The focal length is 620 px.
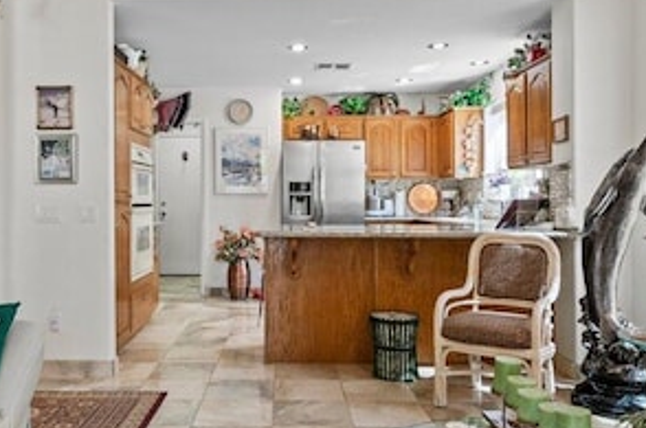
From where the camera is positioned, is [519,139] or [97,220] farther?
[519,139]

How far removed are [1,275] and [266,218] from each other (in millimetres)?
3775

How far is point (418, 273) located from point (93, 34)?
8.80ft

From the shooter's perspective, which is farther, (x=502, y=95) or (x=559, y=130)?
(x=502, y=95)

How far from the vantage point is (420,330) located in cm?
431

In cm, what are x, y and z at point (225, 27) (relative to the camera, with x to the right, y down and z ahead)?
(-73, -137, 450)

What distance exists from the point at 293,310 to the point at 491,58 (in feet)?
10.1

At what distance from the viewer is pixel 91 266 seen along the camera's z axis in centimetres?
388

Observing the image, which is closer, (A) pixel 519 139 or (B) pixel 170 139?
(A) pixel 519 139

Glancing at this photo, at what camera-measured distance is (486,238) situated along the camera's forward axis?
12.2 ft

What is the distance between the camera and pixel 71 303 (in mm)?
3882

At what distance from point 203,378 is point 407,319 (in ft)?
4.38

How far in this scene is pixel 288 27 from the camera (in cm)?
452

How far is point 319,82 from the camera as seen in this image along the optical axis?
22.1 ft

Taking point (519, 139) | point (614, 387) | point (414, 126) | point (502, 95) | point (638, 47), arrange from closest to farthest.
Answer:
point (614, 387) → point (638, 47) → point (519, 139) → point (502, 95) → point (414, 126)

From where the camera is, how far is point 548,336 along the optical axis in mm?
3480

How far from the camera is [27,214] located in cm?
386

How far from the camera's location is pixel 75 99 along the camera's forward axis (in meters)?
3.84

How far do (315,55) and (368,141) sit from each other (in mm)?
2093

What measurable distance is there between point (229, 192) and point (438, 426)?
5462mm

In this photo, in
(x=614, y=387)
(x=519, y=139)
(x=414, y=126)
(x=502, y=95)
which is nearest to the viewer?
(x=614, y=387)

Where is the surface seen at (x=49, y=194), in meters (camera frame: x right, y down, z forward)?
(-1.77, -0.13, 3.87)

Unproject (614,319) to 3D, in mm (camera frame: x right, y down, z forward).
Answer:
(1318, 481, 2971)
